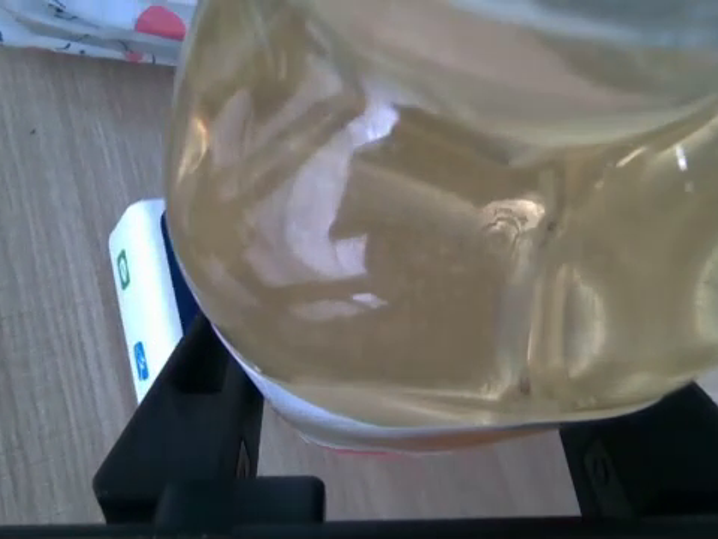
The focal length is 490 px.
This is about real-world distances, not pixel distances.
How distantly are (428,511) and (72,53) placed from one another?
1.113 feet

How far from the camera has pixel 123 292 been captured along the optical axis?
243 millimetres

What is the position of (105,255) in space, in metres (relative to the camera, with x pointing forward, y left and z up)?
(0.261, 0.136, 0.008)

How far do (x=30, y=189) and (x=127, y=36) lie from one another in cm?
9.7

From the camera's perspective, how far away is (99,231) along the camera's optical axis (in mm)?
263

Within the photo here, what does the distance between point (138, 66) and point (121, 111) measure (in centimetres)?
3.5

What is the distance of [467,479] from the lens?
0.34 metres

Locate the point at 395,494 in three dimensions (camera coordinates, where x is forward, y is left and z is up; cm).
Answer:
(30.8, -2.3, -14.2)

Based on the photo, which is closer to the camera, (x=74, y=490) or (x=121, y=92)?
(x=74, y=490)

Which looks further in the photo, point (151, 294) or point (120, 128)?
point (120, 128)

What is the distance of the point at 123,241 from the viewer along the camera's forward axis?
23.7 cm

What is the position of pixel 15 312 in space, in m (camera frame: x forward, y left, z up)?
(0.232, 0.166, -0.021)

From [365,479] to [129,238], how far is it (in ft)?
0.64

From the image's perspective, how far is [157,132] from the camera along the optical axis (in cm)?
29.5

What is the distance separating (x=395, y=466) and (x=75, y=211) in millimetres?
242

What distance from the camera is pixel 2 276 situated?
23.4cm

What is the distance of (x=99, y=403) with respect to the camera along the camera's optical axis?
9.41 inches

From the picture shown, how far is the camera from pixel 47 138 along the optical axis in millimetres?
262

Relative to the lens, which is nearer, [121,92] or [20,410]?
[20,410]

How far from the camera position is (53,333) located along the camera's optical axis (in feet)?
0.78

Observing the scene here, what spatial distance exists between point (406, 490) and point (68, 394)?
0.20 m
